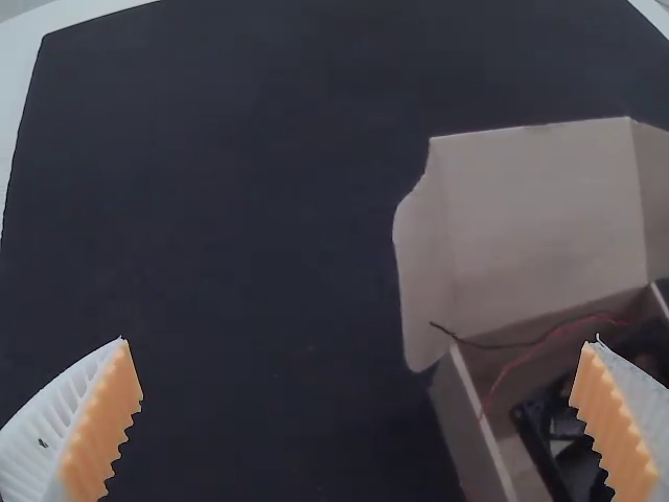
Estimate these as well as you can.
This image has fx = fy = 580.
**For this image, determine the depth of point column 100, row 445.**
approximately 10.4 centimetres

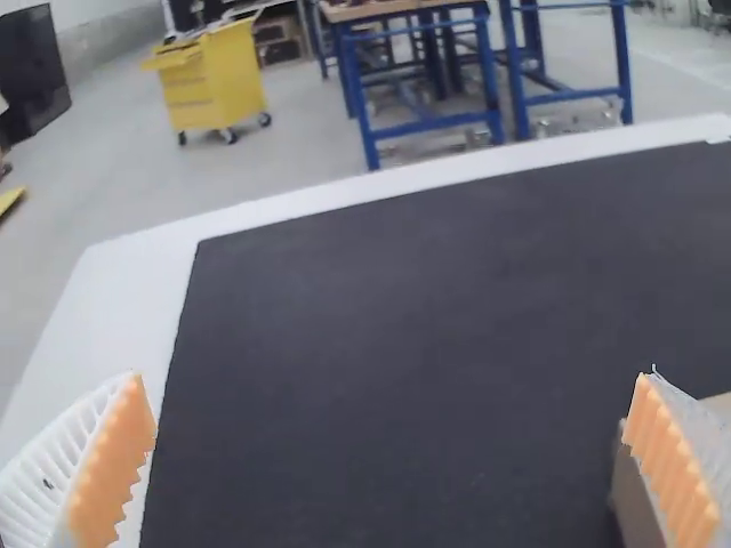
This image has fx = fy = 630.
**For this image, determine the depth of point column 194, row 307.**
approximately 79.9 centimetres

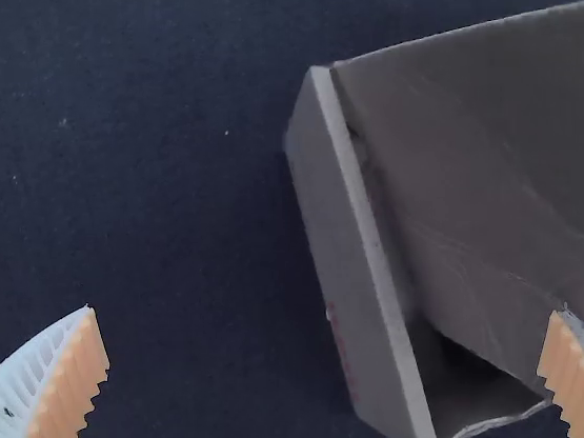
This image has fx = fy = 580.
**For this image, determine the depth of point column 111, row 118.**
approximately 25.9 centimetres

